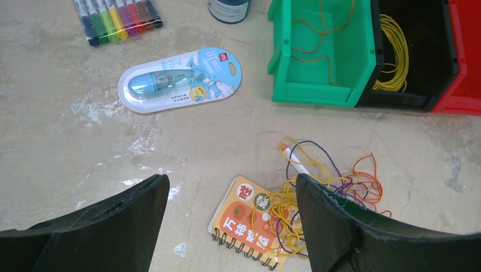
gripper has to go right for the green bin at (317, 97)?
Yes

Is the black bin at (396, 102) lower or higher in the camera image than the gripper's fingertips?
Higher

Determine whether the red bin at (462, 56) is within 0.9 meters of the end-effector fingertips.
Yes

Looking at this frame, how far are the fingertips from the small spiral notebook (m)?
Approximately 0.179 meters

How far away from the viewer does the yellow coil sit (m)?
Approximately 0.395 meters

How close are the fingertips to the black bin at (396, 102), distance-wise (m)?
Approximately 0.309 meters

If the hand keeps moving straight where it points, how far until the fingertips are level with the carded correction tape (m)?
Approximately 0.193 meters

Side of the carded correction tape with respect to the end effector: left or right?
Left

